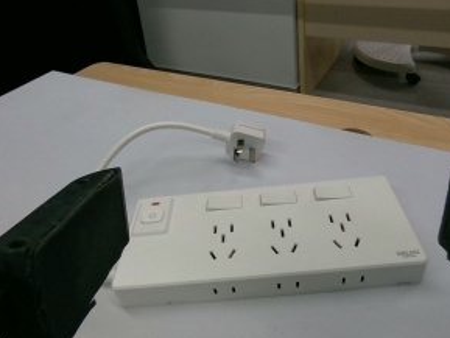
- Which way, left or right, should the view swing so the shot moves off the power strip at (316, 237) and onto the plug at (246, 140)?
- left
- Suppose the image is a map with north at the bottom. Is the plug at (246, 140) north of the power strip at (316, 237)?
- no
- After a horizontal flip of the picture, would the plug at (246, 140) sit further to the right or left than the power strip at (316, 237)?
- right
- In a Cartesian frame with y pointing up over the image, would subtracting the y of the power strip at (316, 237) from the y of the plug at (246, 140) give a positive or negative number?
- positive
